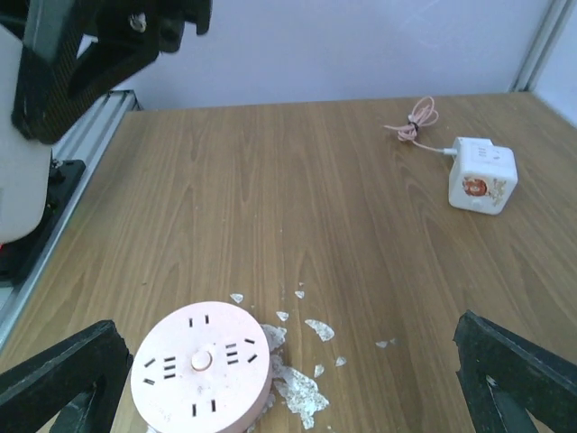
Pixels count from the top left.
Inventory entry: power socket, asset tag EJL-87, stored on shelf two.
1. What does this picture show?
A robot gripper's view of a wood-grain surface holding a round pale pink disc with dark slots, some torn whitish scraps, and a white cube with a bundled cord.
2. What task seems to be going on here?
A robot seems to be getting ready to handle the things in front of it.
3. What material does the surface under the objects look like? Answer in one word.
Wood
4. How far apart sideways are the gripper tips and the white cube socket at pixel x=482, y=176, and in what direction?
Right by 8.0 inches
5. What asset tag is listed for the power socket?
EJL-87
